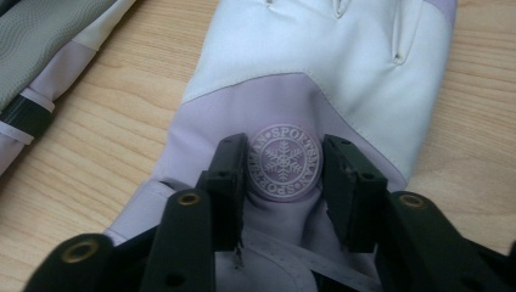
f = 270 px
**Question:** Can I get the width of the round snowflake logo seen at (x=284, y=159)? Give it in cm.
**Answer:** Around 2.5cm across.

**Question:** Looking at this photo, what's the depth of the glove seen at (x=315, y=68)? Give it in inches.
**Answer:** Depth: 4.0in.

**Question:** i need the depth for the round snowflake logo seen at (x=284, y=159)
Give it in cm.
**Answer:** Maybe 9.2cm.

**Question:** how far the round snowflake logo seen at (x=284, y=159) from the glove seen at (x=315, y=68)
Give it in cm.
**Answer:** 3.8cm or so.

